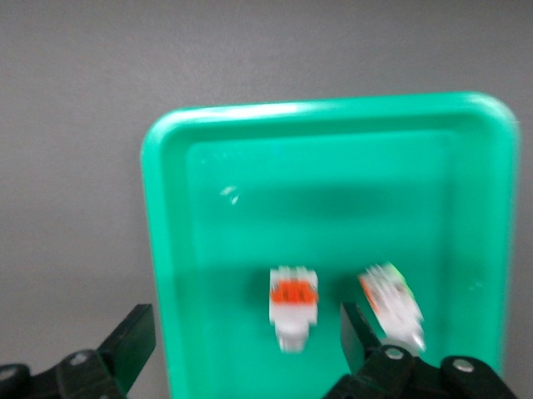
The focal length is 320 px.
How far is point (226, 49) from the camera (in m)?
0.25
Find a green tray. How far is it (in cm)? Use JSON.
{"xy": [336, 187], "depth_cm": 26.1}
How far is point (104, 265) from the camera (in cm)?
28.2
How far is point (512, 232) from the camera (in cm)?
26.3
